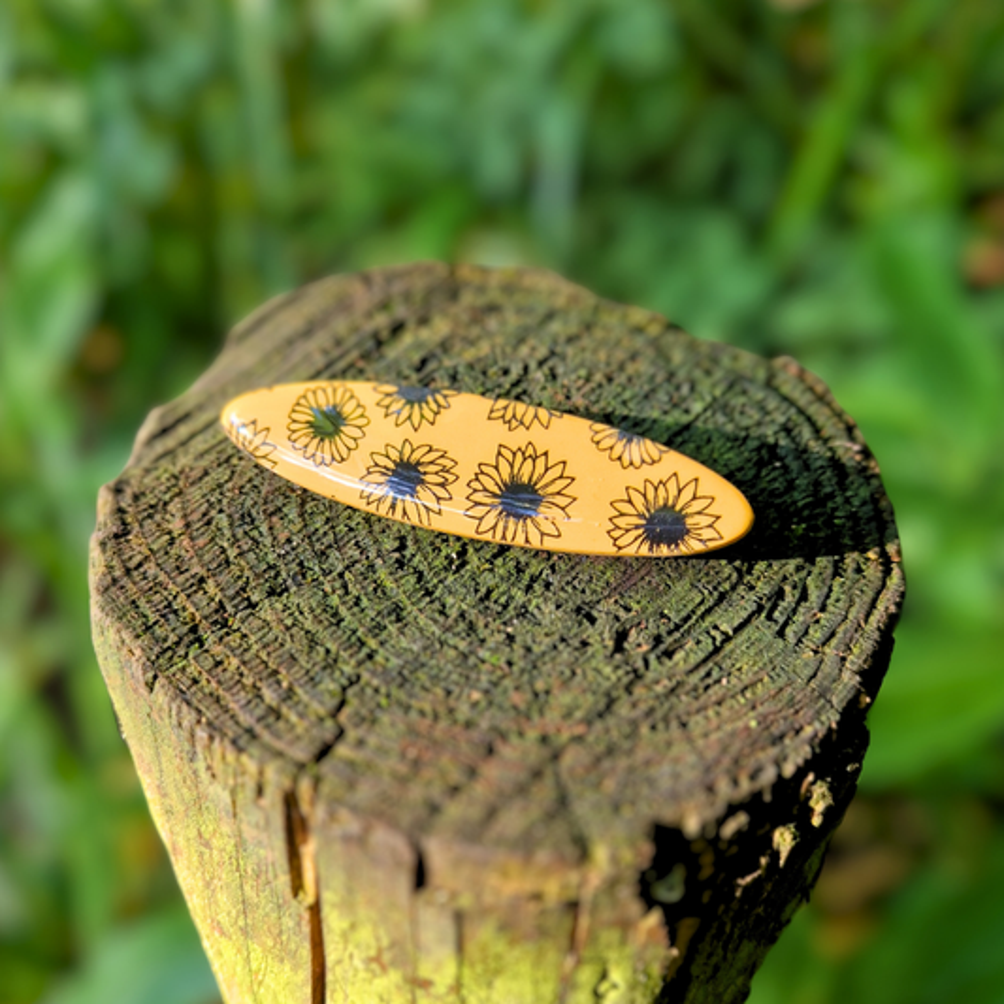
How long is the oval hair clip near (488, 468)? Give it in cm. Just the number.
7.8
In the real world, how wide is the oval hair clip near (488, 468)? Give it in cm. Just the number.
2.0
